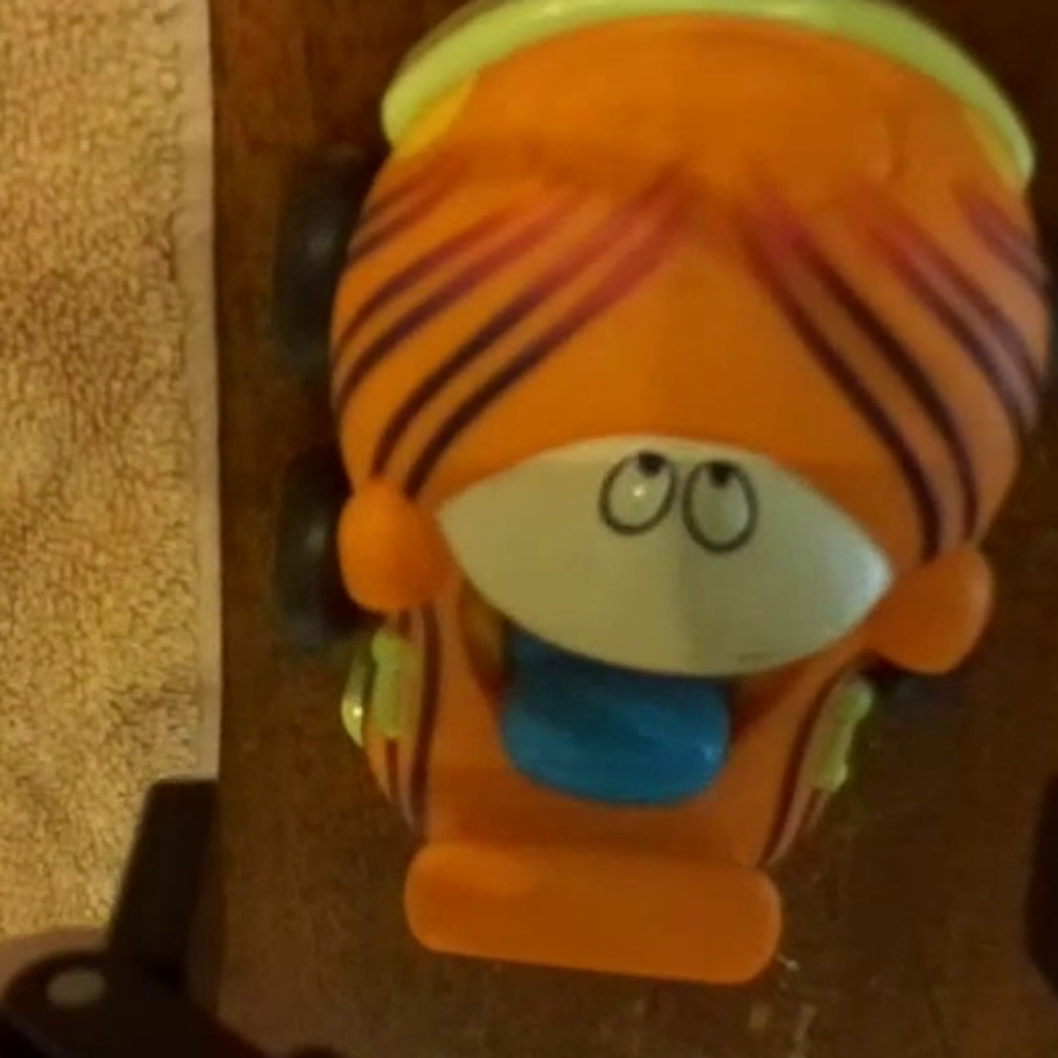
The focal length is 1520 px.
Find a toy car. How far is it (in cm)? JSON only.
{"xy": [693, 308], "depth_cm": 14.7}
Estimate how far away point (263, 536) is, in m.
0.24
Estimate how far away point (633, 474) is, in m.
0.15
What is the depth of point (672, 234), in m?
0.15
